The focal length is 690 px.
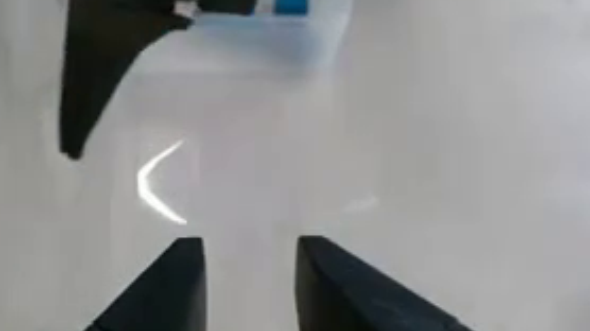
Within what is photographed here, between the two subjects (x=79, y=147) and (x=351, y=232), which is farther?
(x=351, y=232)

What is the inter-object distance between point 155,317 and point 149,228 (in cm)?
40.9

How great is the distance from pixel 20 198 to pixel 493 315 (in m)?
0.331

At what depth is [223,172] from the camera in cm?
50.9

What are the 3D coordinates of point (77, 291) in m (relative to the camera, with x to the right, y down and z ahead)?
(-0.144, 0.083, 0.442)

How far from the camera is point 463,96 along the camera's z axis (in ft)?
1.873

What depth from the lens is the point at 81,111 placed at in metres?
0.285

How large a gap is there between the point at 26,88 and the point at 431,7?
0.360 m

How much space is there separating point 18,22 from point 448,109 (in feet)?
1.235

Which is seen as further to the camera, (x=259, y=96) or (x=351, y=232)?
(x=259, y=96)

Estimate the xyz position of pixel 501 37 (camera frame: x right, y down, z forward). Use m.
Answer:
(0.172, -0.110, 0.615)

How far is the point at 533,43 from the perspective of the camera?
0.614m

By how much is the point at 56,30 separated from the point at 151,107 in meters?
0.129

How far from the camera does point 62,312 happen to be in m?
0.432

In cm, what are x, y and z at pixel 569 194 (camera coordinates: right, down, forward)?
(19.1, 2.0, 51.9)

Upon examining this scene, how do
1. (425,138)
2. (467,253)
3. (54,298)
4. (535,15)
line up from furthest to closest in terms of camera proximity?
1. (535,15)
2. (425,138)
3. (467,253)
4. (54,298)

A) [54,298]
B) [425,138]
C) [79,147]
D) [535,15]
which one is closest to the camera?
[79,147]

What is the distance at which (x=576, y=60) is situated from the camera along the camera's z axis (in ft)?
1.981

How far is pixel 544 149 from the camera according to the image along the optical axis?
21.36 inches

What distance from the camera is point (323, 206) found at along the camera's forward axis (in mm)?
497

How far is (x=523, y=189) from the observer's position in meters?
0.519

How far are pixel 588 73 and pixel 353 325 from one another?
0.569 m
